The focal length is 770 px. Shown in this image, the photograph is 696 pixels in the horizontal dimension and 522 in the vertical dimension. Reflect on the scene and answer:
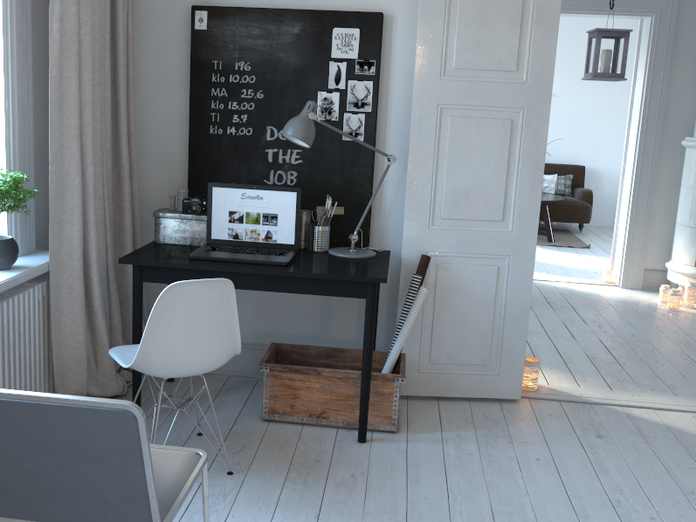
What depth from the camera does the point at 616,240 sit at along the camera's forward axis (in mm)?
7106

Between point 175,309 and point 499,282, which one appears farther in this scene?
point 499,282

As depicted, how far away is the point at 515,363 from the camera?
3.98 metres

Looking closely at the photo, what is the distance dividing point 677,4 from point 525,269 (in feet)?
12.5

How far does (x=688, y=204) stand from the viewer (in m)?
6.42

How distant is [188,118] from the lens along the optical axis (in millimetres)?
3950

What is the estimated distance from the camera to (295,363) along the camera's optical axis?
12.6 ft

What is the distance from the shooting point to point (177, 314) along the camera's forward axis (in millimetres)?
2778

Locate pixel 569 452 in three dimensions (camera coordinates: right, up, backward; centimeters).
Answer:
(98, -85, -348)

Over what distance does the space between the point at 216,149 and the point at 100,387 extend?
130cm

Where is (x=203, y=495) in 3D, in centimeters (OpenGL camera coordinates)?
(-42, -68, -224)

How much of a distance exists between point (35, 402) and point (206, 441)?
1721 mm

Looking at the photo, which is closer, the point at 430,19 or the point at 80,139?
the point at 80,139

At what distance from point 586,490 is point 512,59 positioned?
195cm

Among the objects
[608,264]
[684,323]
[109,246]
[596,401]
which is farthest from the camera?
[608,264]

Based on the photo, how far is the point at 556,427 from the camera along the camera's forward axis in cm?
375

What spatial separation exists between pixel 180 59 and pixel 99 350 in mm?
1511

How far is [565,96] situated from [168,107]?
7763 mm

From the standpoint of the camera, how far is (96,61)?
3.36 meters

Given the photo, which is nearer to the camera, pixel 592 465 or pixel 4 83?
pixel 4 83

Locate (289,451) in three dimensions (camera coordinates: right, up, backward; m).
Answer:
(-0.25, -0.81, -3.30)

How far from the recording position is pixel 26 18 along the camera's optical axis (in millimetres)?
3186

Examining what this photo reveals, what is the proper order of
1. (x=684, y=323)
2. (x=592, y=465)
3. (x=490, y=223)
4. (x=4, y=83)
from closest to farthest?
(x=4, y=83) < (x=592, y=465) < (x=490, y=223) < (x=684, y=323)
